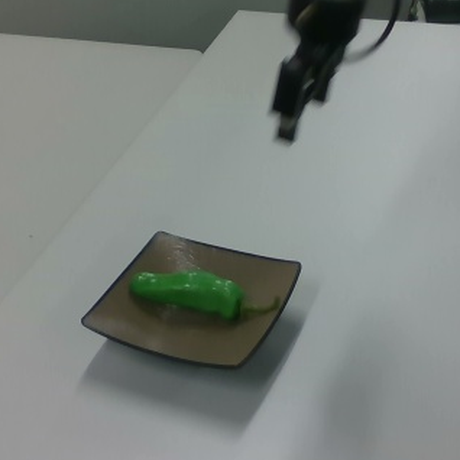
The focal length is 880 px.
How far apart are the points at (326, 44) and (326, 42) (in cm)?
0.2
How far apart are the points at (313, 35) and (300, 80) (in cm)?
4.6
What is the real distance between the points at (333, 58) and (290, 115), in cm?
9.0
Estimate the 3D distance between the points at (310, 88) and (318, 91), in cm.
9.8
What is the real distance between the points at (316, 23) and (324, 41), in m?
0.02
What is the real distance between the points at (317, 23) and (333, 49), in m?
0.07
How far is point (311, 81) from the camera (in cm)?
89.8
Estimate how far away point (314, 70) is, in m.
0.89
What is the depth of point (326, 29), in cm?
85.5
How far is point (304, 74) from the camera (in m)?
0.86
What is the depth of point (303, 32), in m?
0.87
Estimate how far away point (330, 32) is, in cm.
85.6
